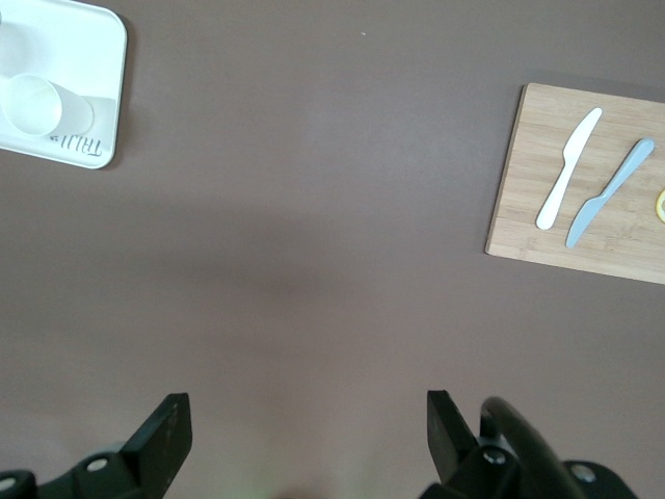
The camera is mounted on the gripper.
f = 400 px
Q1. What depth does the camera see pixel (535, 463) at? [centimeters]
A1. About 9.5 cm.

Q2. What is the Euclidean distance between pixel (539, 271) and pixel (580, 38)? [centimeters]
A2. About 32.2 cm.

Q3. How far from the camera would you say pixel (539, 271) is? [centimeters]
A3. About 59.4 cm.

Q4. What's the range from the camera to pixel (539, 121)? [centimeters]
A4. About 54.2 cm.

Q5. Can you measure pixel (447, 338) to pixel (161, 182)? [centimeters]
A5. About 49.3 cm.

